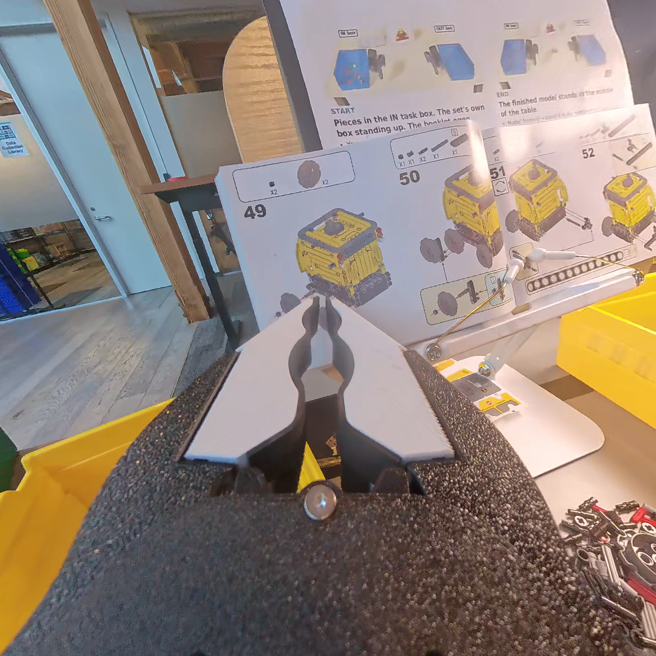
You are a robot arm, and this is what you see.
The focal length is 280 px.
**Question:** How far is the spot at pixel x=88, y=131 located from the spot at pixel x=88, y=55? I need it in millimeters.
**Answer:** It comes to 1546 mm.

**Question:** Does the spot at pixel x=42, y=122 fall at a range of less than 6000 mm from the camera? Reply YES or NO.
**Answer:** YES.

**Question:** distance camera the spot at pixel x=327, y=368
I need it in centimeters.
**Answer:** Its depth is about 15.7 cm.

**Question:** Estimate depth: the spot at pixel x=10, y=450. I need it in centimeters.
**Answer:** Maybe 36.7 cm.

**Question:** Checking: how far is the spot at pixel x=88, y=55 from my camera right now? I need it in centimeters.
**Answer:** 155.0 cm, roughly.

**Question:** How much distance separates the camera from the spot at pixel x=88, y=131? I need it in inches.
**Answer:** Close to 105.6 in.

